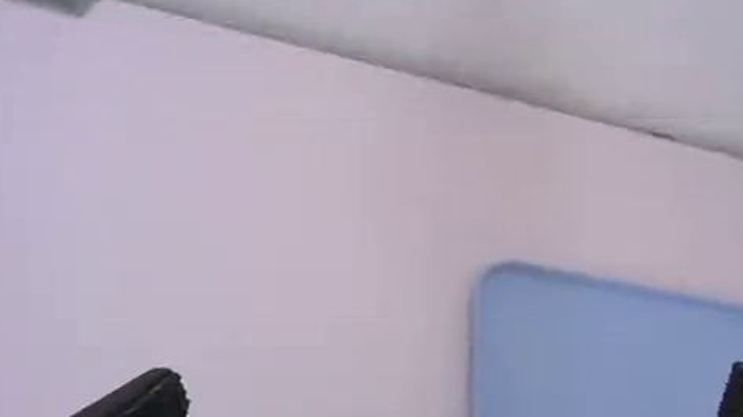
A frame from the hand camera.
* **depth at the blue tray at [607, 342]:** 18.1 inches.
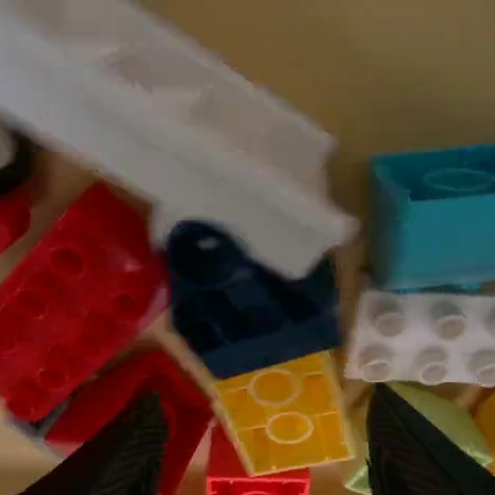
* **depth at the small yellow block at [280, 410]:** 4.4 inches.
